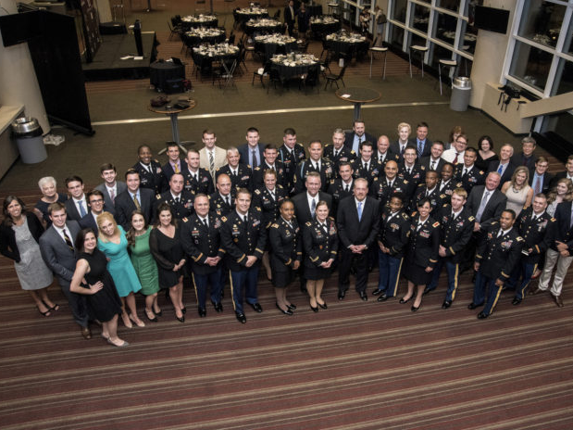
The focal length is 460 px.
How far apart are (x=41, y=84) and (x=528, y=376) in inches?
386

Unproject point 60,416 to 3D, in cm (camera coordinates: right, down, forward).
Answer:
(-190, 170, 394)

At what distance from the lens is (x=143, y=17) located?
67.6 feet

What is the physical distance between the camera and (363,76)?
13.2 metres

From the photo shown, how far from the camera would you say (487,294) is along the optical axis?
528 cm

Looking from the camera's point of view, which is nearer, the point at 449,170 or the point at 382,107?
the point at 449,170

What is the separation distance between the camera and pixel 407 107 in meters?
10.9

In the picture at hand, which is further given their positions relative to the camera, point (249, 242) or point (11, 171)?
point (11, 171)

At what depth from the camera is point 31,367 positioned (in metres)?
4.42

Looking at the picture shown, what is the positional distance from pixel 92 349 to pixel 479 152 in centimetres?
520

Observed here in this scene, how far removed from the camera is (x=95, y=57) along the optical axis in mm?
13488

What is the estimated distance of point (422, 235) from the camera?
463cm

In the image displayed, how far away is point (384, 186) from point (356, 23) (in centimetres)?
1529

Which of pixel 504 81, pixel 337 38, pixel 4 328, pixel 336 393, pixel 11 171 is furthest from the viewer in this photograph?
pixel 337 38

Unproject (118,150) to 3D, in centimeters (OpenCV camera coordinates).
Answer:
(-317, -121, 878)

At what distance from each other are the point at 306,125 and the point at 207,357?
641 centimetres

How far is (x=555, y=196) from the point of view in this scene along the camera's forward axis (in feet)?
16.0

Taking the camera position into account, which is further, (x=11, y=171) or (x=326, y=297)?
(x=11, y=171)

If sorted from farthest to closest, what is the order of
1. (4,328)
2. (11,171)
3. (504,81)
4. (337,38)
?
(337,38) → (504,81) → (11,171) → (4,328)

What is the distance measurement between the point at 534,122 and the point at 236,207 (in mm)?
7367

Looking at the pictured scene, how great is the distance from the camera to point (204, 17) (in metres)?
16.0

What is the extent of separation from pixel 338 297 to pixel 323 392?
131 centimetres

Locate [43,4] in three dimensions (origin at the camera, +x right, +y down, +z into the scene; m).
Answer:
(-6.31, -5.48, 12.16)
